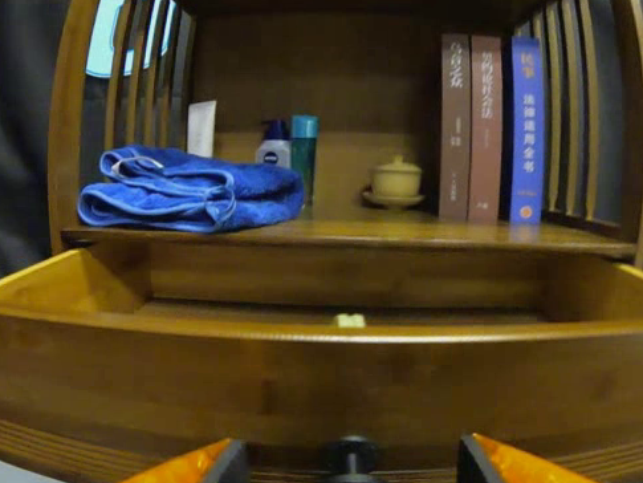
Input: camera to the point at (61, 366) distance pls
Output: ~164 mm
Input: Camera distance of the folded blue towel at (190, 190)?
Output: ~363 mm
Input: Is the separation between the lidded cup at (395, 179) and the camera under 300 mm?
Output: no
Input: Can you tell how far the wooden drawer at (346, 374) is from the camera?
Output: ~156 mm
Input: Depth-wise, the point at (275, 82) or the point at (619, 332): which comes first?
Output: the point at (619, 332)
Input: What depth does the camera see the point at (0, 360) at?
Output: ~166 mm
